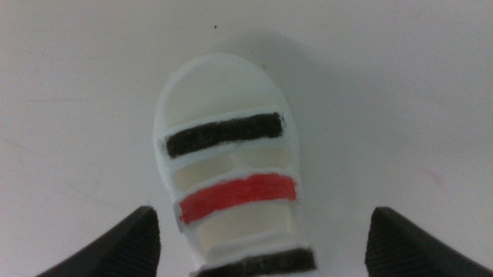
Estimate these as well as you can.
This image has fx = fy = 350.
Relative to the camera, the shoe at pixel (229, 181) sits at a depth of 12.4 cm.
To be in line with the shoe at pixel (229, 181), the fingertips should slide 1.3 cm left.
In the gripper's frame, the shoe at pixel (229, 181)'s up/down displacement from the approach line is 1.3 cm up.
